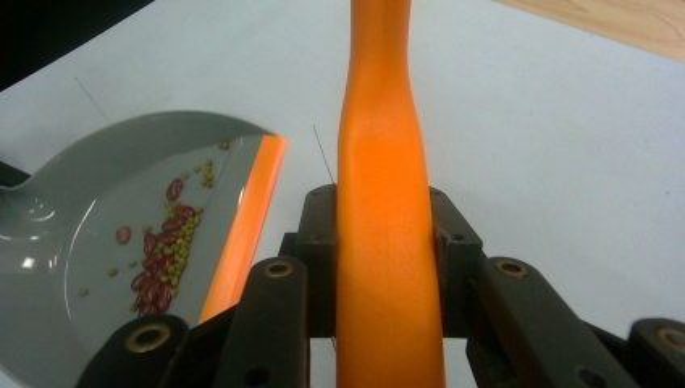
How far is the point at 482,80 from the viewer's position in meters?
0.249

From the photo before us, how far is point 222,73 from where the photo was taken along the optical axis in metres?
0.304

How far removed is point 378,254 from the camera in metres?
0.080

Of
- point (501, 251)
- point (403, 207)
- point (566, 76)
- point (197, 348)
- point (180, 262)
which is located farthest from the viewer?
point (566, 76)

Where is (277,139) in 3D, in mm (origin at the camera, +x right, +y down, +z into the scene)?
(-45, -37, 245)

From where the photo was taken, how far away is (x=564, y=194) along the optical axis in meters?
0.197

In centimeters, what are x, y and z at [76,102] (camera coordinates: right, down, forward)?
(-24.4, -8.4, 32.0)

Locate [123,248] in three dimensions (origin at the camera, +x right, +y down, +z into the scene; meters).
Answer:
(-0.144, 0.036, 0.231)

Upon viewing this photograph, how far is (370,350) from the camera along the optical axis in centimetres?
7.2

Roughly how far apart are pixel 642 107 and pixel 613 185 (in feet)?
0.208

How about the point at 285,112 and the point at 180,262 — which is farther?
the point at 285,112

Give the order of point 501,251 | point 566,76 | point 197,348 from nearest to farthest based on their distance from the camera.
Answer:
point 197,348 < point 501,251 < point 566,76

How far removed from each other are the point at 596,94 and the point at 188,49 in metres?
0.336

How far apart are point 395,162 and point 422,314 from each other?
0.038 metres

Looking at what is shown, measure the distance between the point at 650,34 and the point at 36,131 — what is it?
51.6cm

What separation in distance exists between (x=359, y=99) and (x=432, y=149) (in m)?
0.139

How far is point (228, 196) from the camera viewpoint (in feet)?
0.778

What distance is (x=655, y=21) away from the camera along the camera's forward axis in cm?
27.8

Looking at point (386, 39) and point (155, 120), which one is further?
point (155, 120)

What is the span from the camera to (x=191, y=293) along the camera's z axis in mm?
206

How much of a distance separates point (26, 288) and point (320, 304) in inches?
9.94

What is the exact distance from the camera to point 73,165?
0.765 ft

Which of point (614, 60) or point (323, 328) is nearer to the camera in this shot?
point (323, 328)
